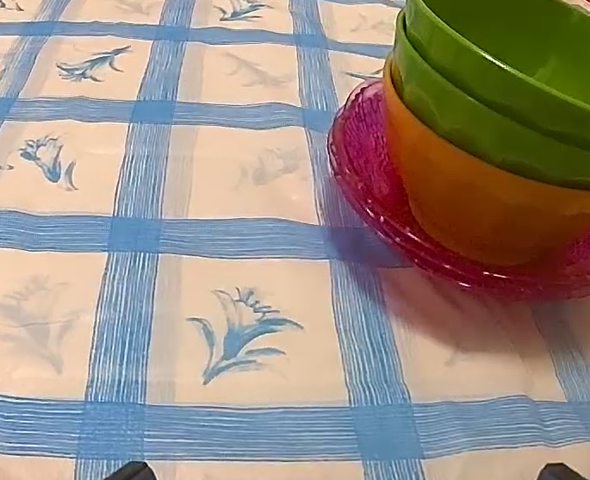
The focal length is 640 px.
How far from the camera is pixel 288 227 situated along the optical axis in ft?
1.136

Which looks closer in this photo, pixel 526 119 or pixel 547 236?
pixel 526 119

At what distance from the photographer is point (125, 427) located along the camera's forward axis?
0.246 meters

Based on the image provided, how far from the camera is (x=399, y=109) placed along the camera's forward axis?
292 mm

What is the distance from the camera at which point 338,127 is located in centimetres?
34.7

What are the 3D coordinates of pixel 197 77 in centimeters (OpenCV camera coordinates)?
(-7.0, -11.6, 44.7)

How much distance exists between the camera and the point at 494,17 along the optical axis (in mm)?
336

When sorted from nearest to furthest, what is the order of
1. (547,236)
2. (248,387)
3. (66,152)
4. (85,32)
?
(248,387) → (547,236) → (66,152) → (85,32)

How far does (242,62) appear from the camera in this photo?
472 millimetres

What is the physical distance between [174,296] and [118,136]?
0.134 metres

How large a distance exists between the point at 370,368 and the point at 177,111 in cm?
22.1

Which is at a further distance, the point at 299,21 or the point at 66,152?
the point at 299,21

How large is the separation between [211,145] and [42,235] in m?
0.121

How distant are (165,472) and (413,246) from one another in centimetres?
14.8

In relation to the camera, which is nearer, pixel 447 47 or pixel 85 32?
pixel 447 47

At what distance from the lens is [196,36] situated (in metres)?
0.493

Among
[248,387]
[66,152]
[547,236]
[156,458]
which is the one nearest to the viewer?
[156,458]

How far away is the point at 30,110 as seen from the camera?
394mm

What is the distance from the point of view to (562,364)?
30.4 cm

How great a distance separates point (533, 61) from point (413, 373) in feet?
0.641

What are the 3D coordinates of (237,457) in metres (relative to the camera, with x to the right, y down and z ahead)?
(-0.024, 0.085, 0.243)

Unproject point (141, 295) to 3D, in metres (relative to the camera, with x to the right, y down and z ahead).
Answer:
(-0.073, 0.025, 0.298)
